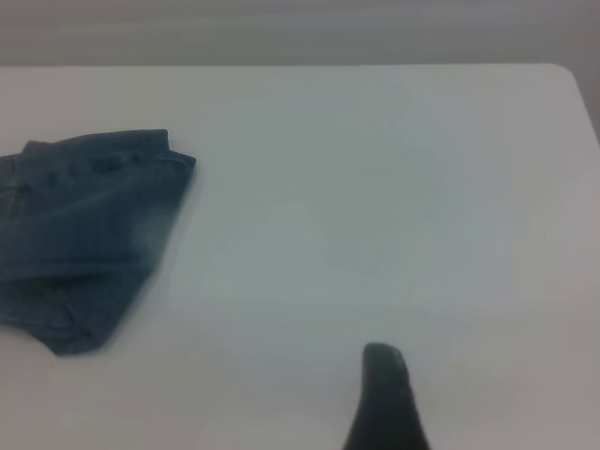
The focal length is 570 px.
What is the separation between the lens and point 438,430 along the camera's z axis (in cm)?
9.0

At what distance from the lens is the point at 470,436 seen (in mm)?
329
